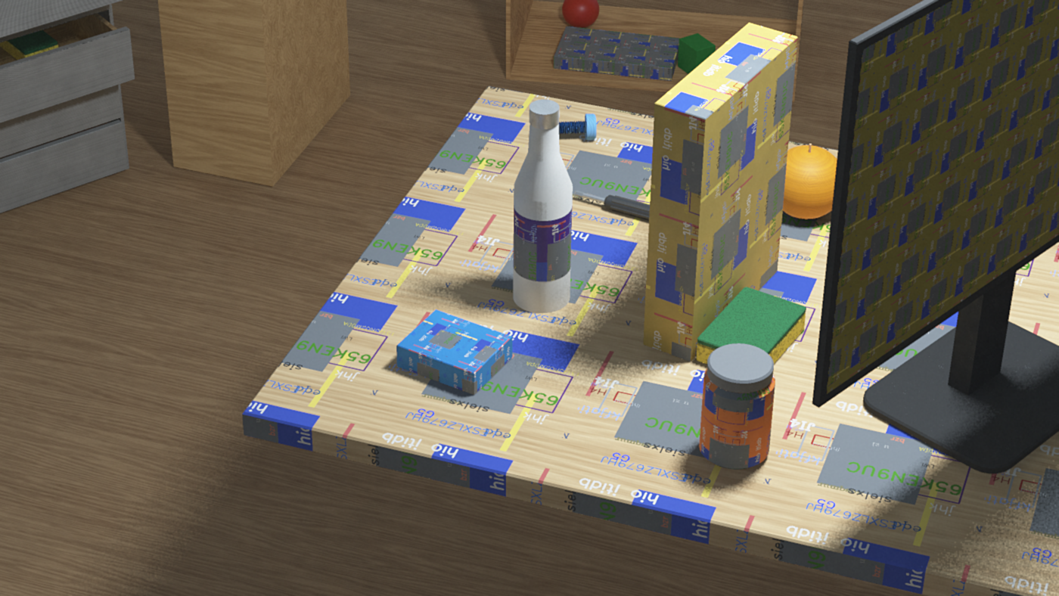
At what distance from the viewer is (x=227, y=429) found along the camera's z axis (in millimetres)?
3336

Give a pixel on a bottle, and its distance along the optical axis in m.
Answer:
(542, 218), 2.290 m

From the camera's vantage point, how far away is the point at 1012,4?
6.371 feet

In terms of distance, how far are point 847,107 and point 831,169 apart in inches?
25.84

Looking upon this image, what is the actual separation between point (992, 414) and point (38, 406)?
1668 mm

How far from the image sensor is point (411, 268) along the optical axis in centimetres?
242.3

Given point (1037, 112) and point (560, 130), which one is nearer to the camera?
point (1037, 112)

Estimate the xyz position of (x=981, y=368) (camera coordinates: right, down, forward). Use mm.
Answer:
(447, 70, 2227)

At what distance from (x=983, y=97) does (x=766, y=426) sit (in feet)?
1.24

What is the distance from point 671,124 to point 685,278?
6.73 inches

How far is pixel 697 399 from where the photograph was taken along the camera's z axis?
2.24 m

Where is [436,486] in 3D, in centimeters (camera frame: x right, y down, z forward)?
(-13.3, 27.1, 323.1)

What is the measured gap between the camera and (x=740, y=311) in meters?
2.31

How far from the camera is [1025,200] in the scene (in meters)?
2.12

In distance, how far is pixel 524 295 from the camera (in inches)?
92.58

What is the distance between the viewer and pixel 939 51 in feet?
6.18

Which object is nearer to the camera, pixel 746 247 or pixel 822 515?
pixel 822 515

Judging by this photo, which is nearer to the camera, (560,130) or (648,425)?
(648,425)
